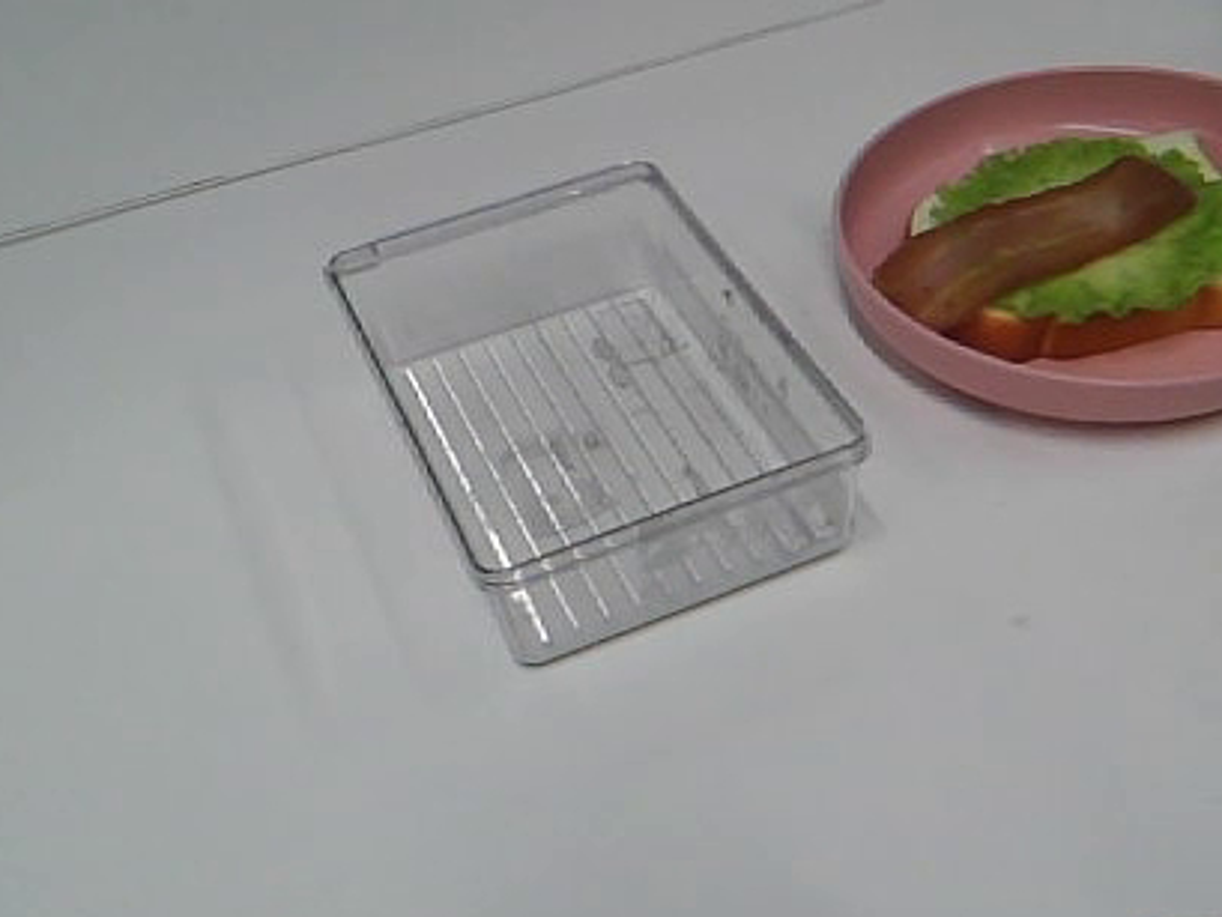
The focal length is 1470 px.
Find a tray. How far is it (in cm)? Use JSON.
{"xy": [634, 446], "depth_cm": 54.3}
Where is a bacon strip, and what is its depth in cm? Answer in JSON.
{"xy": [1005, 246], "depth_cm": 54.9}
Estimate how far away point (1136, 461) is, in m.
0.521
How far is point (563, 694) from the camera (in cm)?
46.7
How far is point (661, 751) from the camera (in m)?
0.450
